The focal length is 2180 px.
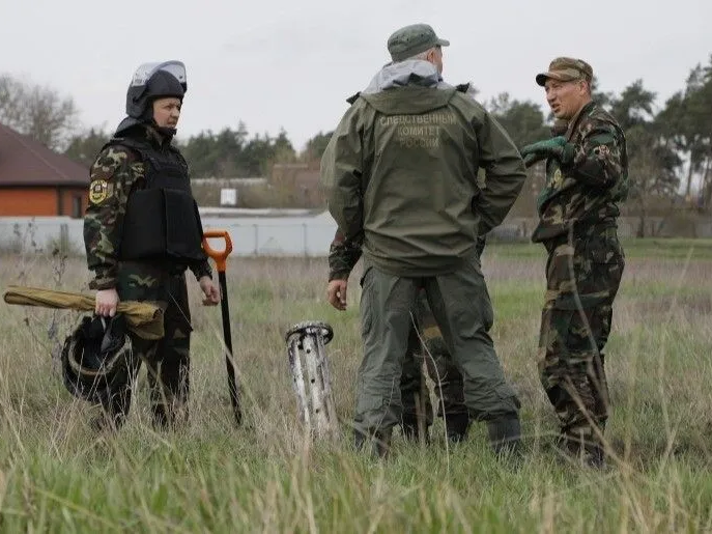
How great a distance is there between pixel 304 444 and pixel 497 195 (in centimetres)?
361

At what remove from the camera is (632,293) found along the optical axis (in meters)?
25.1

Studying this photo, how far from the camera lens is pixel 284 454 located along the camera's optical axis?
6824 mm

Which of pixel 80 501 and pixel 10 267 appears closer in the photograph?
pixel 80 501

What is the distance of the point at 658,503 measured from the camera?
249 inches

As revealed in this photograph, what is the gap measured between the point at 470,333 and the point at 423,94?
103 centimetres

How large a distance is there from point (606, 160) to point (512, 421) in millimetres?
1212

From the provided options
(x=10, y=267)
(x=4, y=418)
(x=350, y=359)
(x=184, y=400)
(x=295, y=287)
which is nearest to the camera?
(x=4, y=418)

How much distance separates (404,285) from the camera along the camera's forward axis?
361 inches

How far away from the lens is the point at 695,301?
22984mm

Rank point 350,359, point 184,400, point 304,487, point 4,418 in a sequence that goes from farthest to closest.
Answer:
point 350,359
point 184,400
point 4,418
point 304,487

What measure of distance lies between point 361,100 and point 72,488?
3.60 meters

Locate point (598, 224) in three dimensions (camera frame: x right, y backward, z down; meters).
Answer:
(1.09, -9.77, -0.19)

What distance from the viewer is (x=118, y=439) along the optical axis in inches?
312

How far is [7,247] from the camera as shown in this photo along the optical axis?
5147 centimetres

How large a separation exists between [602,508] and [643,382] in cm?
674

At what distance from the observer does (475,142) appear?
9.21 metres

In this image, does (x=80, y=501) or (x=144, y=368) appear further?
(x=144, y=368)

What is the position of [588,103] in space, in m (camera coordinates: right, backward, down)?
(1.06, -9.94, -0.75)

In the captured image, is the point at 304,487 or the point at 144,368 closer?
the point at 304,487

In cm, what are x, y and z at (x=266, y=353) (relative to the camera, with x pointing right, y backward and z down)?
(-62, -1506, 59)

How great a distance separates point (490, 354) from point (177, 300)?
1753 millimetres

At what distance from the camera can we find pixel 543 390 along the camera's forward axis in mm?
10531
